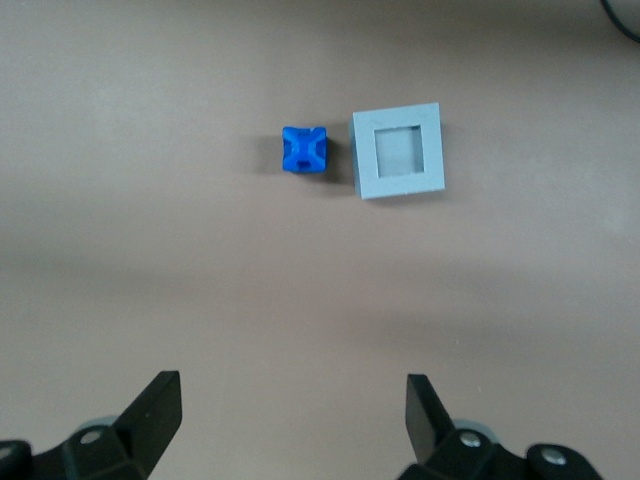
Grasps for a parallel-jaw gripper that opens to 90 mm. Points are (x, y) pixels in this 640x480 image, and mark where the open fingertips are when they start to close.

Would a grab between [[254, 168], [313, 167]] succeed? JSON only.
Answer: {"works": false, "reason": "finger_hits_object"}

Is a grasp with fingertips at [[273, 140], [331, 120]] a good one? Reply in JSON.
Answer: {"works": true}

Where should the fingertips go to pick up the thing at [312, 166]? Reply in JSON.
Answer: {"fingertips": [[275, 151], [334, 152]]}

